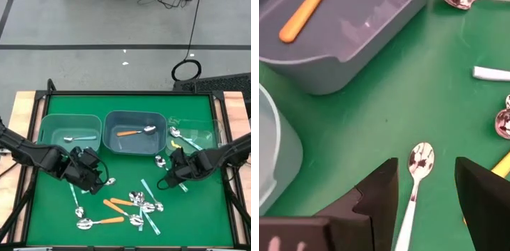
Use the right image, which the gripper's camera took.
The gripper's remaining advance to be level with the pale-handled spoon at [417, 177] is 5.5 inches.
